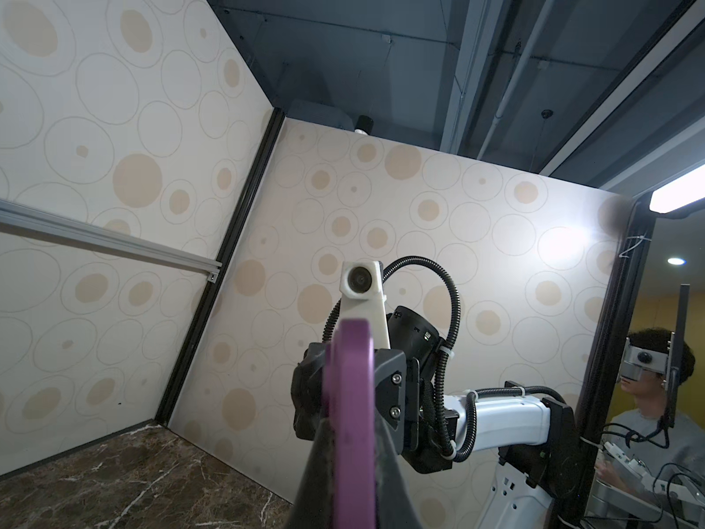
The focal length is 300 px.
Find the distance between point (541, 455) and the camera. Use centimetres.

42.0 centimetres.

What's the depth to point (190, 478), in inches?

26.0 inches.

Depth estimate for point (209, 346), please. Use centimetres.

88.9 centimetres.

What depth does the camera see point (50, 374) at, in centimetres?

56.5 centimetres.

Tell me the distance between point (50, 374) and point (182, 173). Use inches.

18.1 inches.

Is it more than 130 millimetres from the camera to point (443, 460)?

Yep.

